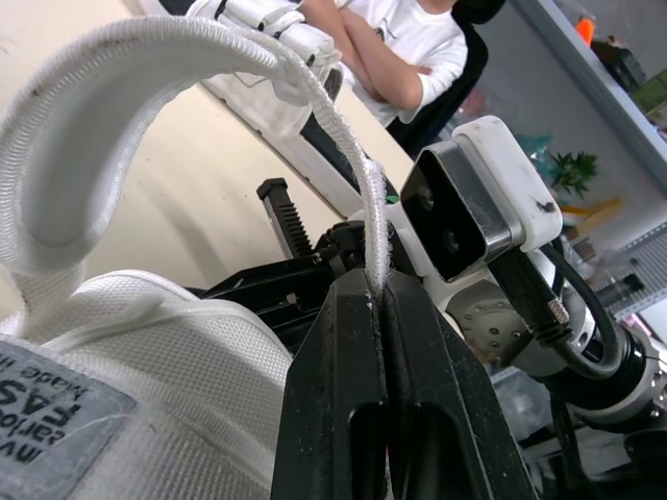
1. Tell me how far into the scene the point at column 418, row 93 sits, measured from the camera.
The point at column 418, row 93 sits 1002mm from the camera.
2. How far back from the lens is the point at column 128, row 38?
The image puts the point at column 128, row 38 at a depth of 67mm.
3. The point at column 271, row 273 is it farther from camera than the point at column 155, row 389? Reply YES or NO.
YES
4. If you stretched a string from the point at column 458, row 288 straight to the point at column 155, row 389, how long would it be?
The point at column 458, row 288 and the point at column 155, row 389 sit about 123mm from each other.
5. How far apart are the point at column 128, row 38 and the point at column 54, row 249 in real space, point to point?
The vector from the point at column 128, row 38 to the point at column 54, row 249 has a length of 52mm.
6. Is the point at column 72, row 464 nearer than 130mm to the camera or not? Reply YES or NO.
YES
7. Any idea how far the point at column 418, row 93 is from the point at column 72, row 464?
distance from the point at column 418, row 93 to the point at column 72, row 464 is roughly 1054mm
